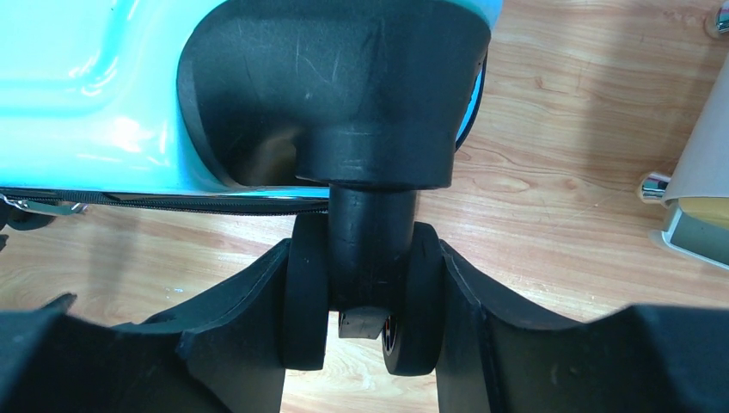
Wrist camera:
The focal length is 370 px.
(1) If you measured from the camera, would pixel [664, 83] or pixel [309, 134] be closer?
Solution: pixel [309, 134]
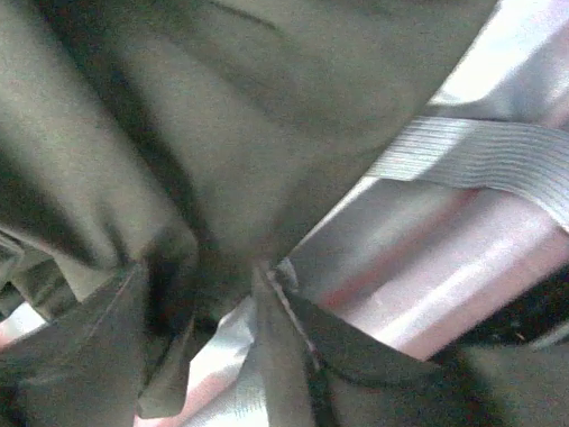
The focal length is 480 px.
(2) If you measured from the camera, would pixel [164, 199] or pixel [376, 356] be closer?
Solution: pixel [376, 356]
